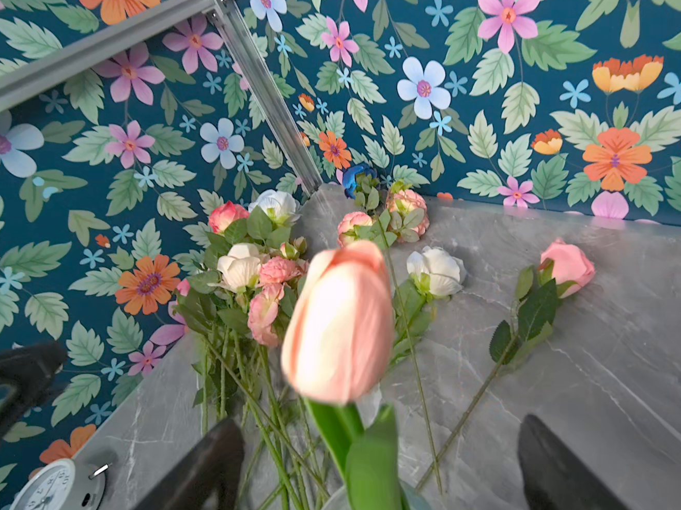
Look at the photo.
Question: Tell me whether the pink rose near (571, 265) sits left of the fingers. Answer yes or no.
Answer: No.

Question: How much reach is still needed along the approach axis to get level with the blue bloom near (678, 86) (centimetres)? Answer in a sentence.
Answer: The gripper's remaining advance to be level with the blue bloom near (678, 86) is 31.9 cm.

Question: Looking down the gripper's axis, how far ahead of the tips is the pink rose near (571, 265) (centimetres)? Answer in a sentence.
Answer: Moving straight along its axis, the tool tip reaches the level of the pink rose near (571, 265) after 27.3 cm.

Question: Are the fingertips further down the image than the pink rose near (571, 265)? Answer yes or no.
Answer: Yes.

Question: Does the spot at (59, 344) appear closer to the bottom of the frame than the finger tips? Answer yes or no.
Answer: No.

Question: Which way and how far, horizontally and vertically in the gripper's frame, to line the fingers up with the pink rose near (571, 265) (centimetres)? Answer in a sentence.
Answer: To center the pink rose near (571, 265) on the tool axis, the gripper moves 22.3 cm right and 11.1 cm down.

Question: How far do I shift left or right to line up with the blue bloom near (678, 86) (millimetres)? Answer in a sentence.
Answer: Measured sideways from the fingers, the position of the blue bloom near (678, 86) is 311 mm right.

